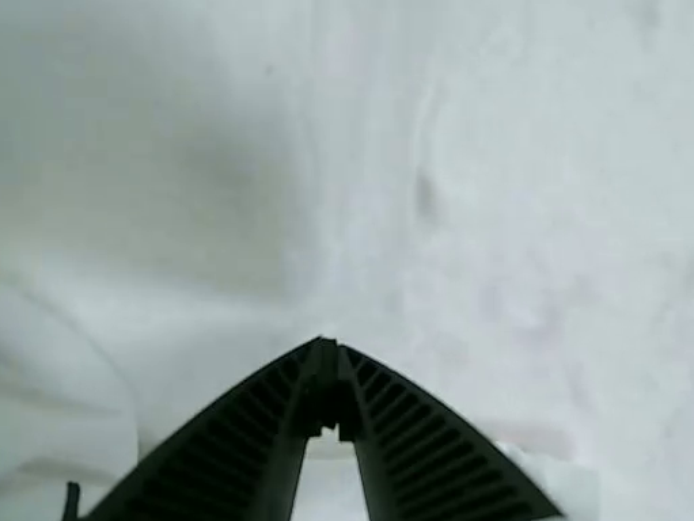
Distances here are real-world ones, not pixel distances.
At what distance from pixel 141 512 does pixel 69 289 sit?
63mm

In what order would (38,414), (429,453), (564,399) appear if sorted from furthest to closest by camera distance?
(564,399) > (38,414) > (429,453)

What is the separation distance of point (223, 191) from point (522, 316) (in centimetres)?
7.0

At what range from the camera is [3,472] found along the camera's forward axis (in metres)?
0.116

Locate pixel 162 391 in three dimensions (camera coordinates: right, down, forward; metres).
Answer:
(-0.043, 0.031, 0.145)

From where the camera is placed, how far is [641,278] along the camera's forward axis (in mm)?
131

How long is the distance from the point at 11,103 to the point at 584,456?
0.150m

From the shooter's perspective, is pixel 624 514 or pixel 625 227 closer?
pixel 625 227

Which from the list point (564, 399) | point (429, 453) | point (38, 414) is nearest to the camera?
point (429, 453)

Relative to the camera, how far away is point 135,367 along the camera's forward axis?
14.1 cm

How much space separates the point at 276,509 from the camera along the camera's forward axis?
0.098 m

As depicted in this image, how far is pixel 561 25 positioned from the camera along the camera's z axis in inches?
4.28

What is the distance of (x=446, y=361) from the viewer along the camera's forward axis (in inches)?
5.57

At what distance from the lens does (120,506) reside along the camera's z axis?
0.278 feet

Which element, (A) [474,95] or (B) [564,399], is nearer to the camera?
(A) [474,95]

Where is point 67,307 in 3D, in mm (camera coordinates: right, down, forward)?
(-59, 10, 132)

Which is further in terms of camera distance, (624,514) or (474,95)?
(624,514)

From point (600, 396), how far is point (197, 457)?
0.098 m

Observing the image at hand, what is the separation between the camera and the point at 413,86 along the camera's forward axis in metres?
0.114

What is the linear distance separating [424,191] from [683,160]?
0.051 metres

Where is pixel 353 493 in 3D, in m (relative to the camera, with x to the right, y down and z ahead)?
(0.002, 0.057, 0.149)

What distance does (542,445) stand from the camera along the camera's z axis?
0.153 metres

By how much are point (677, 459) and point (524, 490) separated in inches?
3.57
